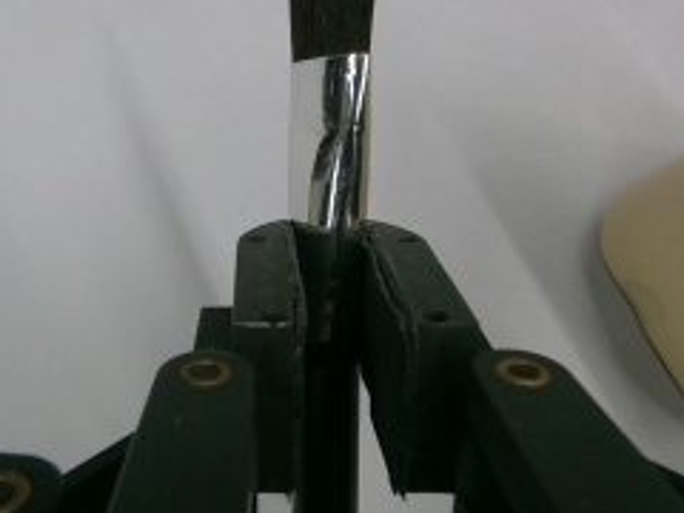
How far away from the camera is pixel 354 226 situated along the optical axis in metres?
0.085

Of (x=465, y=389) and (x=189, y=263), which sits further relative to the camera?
(x=189, y=263)

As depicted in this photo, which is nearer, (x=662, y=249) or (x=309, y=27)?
(x=309, y=27)

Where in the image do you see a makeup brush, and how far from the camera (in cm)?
(329, 109), 7.7 cm

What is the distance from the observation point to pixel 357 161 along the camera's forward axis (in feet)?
0.267

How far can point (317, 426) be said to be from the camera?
0.088 meters

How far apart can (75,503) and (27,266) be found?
0.116 m

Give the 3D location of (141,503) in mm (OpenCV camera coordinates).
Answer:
(-16, 20, 49)

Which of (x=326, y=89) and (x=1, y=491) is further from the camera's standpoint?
(x=326, y=89)

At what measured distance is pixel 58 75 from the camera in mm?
174

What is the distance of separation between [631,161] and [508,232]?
5.7 centimetres

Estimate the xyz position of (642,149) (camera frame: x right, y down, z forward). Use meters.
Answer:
(0.103, -0.037, 0.225)

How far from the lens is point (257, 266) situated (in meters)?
0.081

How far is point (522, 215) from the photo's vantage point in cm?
20.3

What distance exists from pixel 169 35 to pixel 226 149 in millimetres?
43

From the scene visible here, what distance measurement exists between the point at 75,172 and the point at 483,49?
0.143 meters

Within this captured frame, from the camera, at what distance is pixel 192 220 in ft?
0.566

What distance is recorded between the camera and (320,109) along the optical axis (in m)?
0.077
